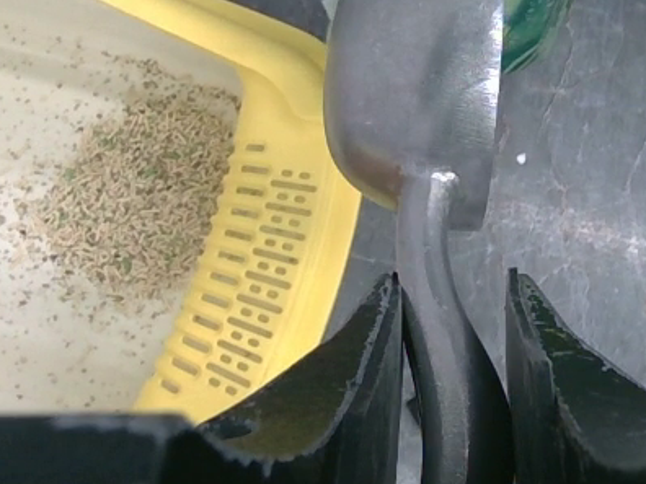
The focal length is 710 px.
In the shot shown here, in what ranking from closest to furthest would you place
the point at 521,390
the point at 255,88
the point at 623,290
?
the point at 521,390
the point at 255,88
the point at 623,290

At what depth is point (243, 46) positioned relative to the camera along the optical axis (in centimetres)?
38.4

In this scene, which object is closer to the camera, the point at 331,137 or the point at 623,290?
the point at 331,137

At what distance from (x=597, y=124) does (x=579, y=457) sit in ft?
1.48

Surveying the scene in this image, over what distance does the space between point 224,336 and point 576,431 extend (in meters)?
0.33

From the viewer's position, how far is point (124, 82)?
19.55 inches

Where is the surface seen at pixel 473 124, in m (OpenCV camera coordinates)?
(0.032, -0.025, 0.146)

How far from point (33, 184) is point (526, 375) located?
45.1 centimetres

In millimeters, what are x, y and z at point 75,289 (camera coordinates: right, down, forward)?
(-151, 29, 485)

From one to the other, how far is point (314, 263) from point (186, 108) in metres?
0.17

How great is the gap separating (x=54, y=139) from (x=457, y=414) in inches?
17.16

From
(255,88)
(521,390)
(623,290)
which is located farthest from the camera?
(623,290)

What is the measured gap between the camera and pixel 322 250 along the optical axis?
1.260ft

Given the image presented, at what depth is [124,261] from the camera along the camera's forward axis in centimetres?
47.7

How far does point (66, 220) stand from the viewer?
48.6cm

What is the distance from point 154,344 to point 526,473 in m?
0.40

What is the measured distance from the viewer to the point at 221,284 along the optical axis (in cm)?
39.1

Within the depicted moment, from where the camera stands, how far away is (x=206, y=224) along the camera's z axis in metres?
0.48

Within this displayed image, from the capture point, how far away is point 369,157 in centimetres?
15.8

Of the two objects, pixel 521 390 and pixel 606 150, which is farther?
pixel 606 150

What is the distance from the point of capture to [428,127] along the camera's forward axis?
0.491ft

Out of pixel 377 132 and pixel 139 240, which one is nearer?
pixel 377 132

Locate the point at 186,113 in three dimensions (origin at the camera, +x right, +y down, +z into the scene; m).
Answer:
(-0.087, -0.086, 0.486)
